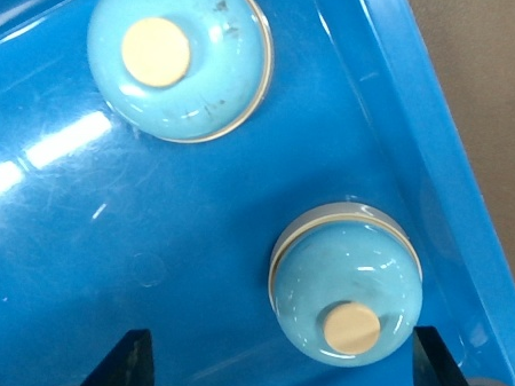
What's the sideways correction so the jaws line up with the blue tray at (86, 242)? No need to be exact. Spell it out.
left: nine centimetres
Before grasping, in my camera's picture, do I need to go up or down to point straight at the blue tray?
up
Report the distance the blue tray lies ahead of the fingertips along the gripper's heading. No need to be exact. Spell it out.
three centimetres
